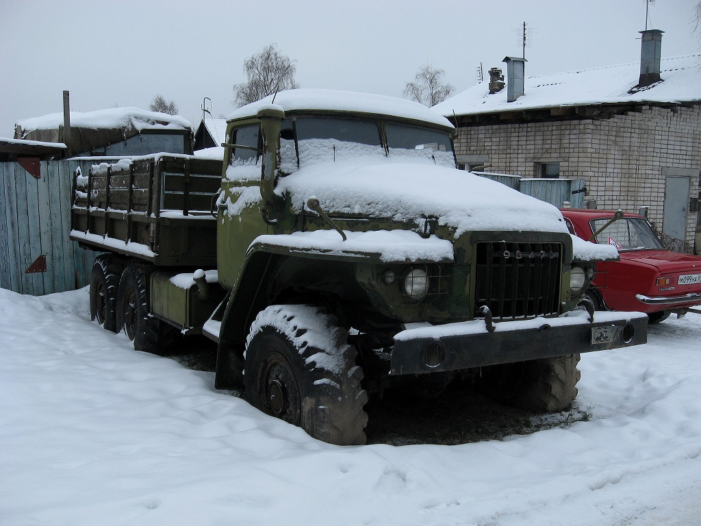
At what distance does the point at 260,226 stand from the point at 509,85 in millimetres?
16563

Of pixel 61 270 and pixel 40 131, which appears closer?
pixel 61 270

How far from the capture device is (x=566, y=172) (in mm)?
16297

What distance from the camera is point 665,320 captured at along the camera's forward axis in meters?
9.37

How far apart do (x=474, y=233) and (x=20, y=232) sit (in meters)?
8.62

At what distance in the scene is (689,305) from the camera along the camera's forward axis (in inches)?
313

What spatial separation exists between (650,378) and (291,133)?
392cm

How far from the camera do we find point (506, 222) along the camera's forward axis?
3.78 m

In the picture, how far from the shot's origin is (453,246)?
3.61 m

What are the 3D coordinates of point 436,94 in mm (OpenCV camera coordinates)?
(6703, -13113, 48906)

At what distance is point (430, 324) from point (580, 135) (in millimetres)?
13985

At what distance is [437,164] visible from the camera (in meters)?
5.25

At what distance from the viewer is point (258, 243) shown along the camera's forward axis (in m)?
4.24

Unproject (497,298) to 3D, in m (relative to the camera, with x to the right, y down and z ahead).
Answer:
(0.89, 0.21, 3.81)

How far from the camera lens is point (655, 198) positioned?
17.1 meters

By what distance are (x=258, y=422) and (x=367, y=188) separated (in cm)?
171

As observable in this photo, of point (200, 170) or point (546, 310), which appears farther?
point (200, 170)

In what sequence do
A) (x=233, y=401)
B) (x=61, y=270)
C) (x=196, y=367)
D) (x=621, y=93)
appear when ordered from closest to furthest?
(x=233, y=401) < (x=196, y=367) < (x=61, y=270) < (x=621, y=93)

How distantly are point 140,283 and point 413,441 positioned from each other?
3.77 m

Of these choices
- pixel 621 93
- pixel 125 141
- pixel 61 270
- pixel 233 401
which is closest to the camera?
pixel 233 401

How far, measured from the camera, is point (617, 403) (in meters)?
5.25

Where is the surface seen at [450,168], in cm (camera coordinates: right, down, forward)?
(81, -77, 510)
